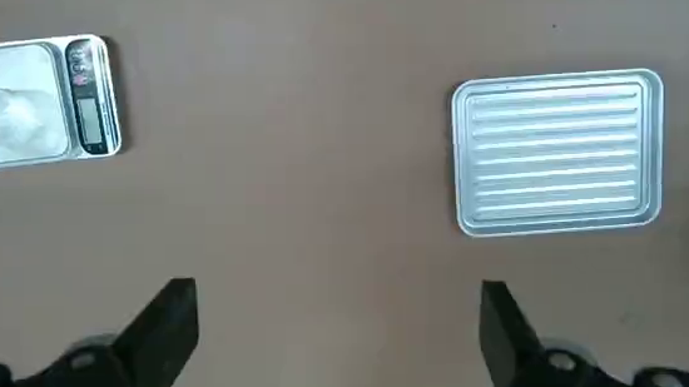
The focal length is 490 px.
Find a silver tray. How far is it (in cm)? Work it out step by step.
Pixel: (559, 152)
Opposite edges: (454, 159), (662, 146)
Apparent span = √((662 − 454)² + (159 − 146)²) = 208 px
Real span ≈ 25.9 cm
Distance from the camera = focal length × real span / apparent span = 490 × 25.9 / 208 = 61.0 cm
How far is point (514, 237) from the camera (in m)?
0.62
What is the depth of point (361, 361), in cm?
65.2
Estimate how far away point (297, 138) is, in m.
0.61
